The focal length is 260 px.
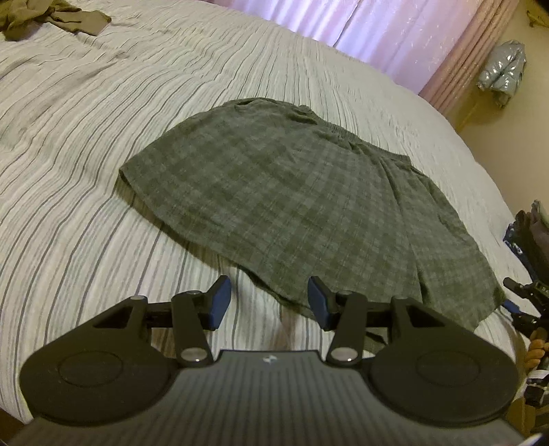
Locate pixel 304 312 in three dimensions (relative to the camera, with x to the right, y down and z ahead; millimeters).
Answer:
(25, 64, 171)

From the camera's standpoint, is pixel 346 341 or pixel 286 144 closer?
pixel 346 341

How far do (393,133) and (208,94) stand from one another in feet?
1.51

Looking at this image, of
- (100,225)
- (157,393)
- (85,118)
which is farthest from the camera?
(85,118)

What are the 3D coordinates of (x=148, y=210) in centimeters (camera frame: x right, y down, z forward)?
(-8.8, -0.8, 17.2)

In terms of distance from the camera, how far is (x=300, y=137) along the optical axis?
315mm

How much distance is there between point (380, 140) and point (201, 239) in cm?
44.4

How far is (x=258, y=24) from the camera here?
811 millimetres

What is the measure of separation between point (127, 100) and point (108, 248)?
0.17m

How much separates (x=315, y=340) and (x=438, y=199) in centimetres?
39.0

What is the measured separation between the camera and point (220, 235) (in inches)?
6.93

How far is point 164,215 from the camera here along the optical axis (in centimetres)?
17.0

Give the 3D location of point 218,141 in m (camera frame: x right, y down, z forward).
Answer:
(-0.047, -0.073, 0.226)

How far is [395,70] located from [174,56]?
5.930 ft

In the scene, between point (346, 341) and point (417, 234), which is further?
point (417, 234)

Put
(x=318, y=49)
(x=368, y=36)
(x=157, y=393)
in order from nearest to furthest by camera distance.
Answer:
(x=157, y=393)
(x=318, y=49)
(x=368, y=36)

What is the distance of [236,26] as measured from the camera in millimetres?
667

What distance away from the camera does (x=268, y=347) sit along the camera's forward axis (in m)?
0.14

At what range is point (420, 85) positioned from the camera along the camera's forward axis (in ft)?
5.09

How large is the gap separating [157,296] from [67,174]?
5.08 inches

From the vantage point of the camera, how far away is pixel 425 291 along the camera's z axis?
211 mm

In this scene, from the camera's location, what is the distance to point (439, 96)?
1562 millimetres

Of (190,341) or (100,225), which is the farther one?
(100,225)
